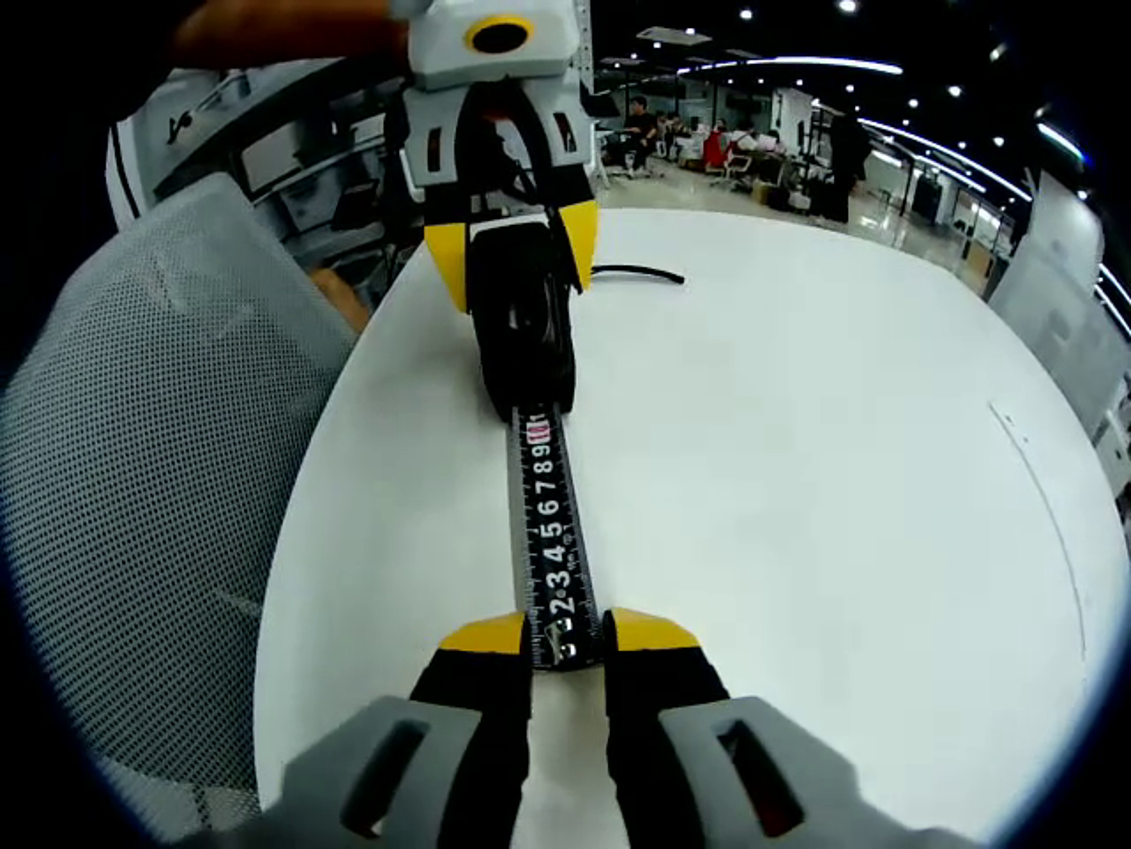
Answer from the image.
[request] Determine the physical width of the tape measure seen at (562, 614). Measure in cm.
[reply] The estimated width of the tape measure seen at (562, 614) is 2.2 centimeters.
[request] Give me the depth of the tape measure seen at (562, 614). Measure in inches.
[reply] The estimated depth of the tape measure seen at (562, 614) from the camera is 4.5 inches.
